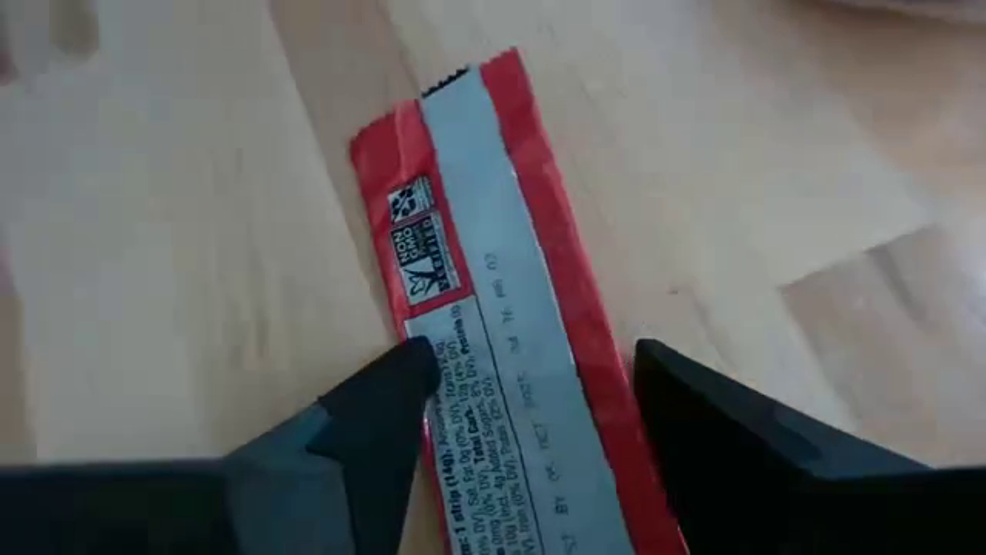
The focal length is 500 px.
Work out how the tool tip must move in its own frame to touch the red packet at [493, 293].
Approximately 10 mm left, 18 mm up and 4 mm back.
